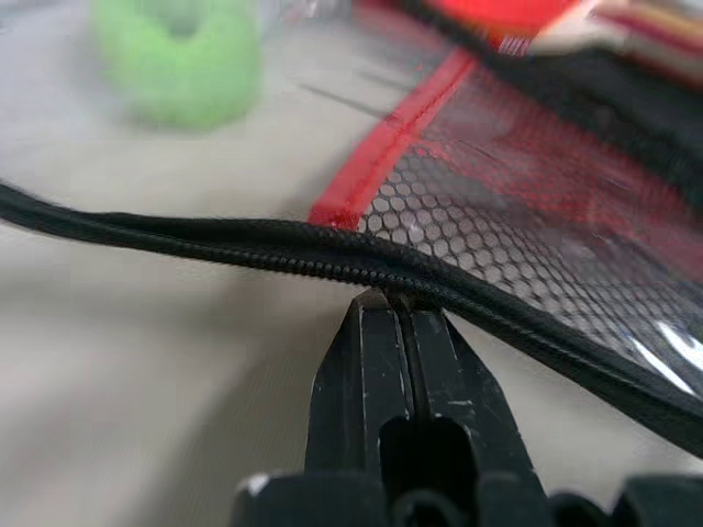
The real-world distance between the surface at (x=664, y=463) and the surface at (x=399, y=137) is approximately 10.5 centimetres.
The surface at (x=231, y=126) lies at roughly 14.8 centimetres from the camera.
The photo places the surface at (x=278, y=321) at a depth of 9.0 centimetres.
